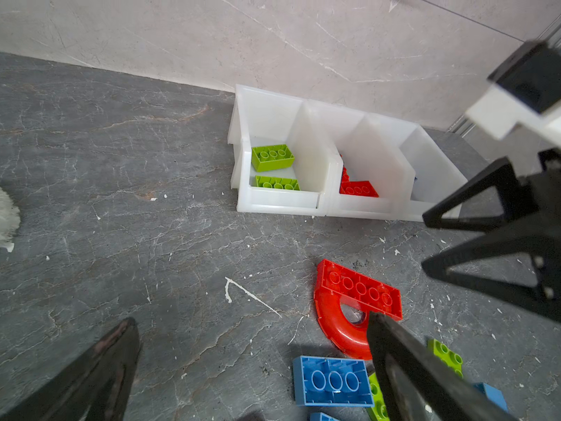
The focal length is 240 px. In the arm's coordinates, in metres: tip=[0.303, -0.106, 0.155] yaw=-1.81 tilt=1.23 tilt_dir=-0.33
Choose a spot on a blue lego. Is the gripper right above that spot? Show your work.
Blue lego: pixel (330, 380)
Going straight down, the gripper lands at: (212, 389)
Gap right in the image ≈ 0.102 m
Gap up in the image ≈ 0.006 m
Image right, in the arm's axes = (cos(yaw), sin(yaw)) = (cos(-1.81), sin(-1.81)) = (-0.237, -0.972)
Image up, in the arm's axes = (-sin(yaw), cos(yaw)) = (0.972, -0.237)
Move = gap right * image right + gap up * image up = 0.102 * (-0.237, -0.972) + 0.006 * (0.972, -0.237) = (-0.018, -0.101) m
Target = tip + move = (0.303, -0.106) + (-0.018, -0.101) = (0.285, -0.207) m
Distance to move = sqrt((-0.018)^2 + (-0.101)^2) = 0.103 m
Lined up (within 0.02 m)? 0.103 >= 0.02, so no
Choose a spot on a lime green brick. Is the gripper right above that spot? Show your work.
Lime green brick: pixel (274, 156)
Going straight down, the gripper lands at: (212, 389)
Gap right in the image ≈ 0.056 m
Gap up in the image ≈ 0.261 m
Image right, in the arm's axes = (cos(yaw), sin(yaw)) = (cos(-1.81), sin(-1.81)) = (-0.237, -0.972)
Image up, in the arm's axes = (-sin(yaw), cos(yaw)) = (0.972, -0.237)
Move = gap right * image right + gap up * image up = 0.056 * (-0.237, -0.972) + 0.261 * (0.972, -0.237) = (0.240, -0.116) m
Target = tip + move = (0.303, -0.106) + (0.240, -0.116) = (0.543, -0.222) m
Distance to move = sqrt(0.240^2 + (-0.116)^2) = 0.267 m
Lined up (within 0.02 m)? 0.267 >= 0.02, so no
